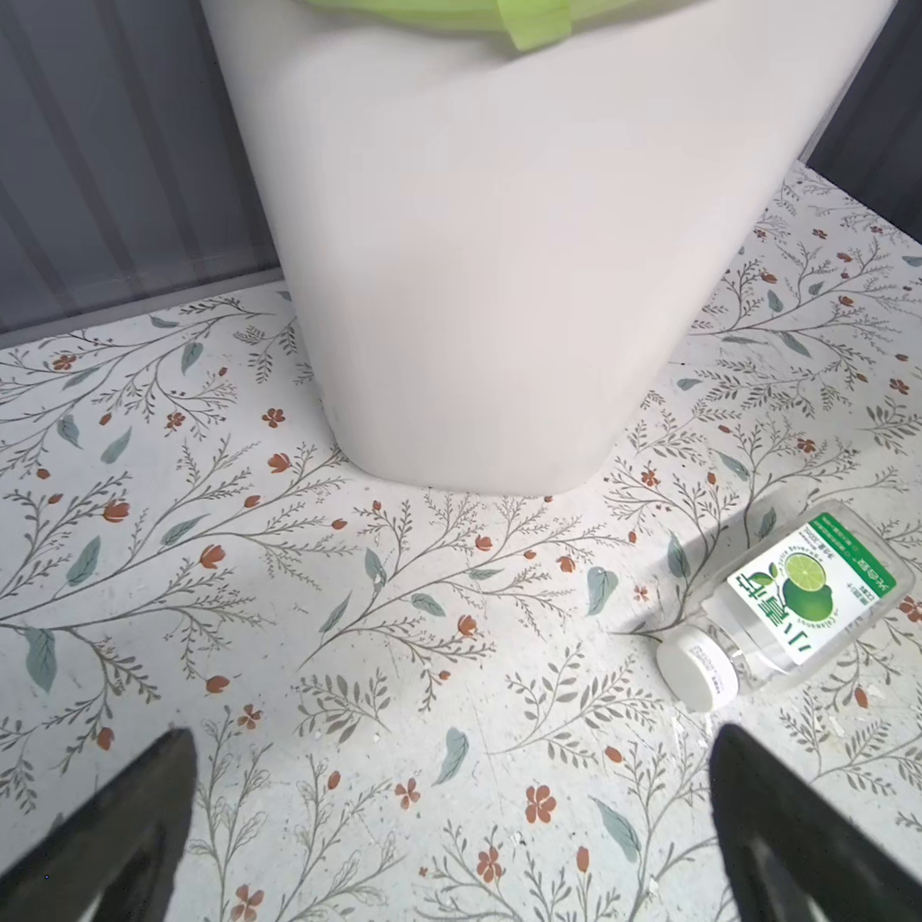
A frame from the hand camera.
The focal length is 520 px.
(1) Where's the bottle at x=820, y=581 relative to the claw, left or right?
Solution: Right, as far as I can tell.
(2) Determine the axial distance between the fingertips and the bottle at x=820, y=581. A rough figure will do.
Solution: About 18cm, forward only.
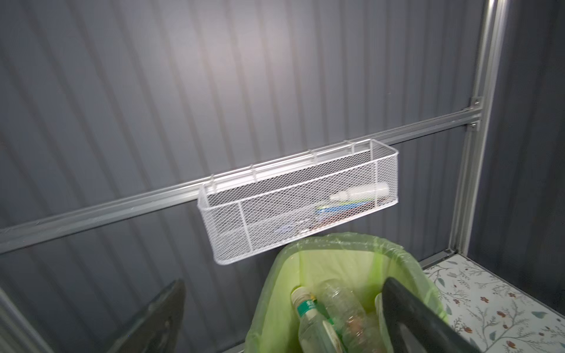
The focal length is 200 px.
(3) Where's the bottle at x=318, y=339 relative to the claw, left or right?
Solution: Right, as far as I can tell.
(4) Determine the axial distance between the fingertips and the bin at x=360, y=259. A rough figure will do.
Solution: About 23cm, forward only.
